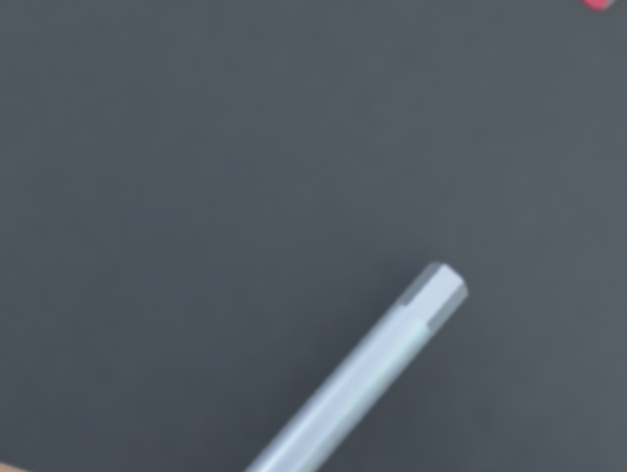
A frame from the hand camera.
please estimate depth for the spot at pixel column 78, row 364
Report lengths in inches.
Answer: 5.8
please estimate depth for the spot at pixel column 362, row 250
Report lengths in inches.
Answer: 6.1
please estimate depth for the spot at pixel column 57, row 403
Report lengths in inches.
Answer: 5.7
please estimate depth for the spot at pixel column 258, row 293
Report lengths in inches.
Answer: 6.0
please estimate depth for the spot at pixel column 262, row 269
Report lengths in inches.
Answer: 6.0
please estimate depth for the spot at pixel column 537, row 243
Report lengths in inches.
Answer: 6.2
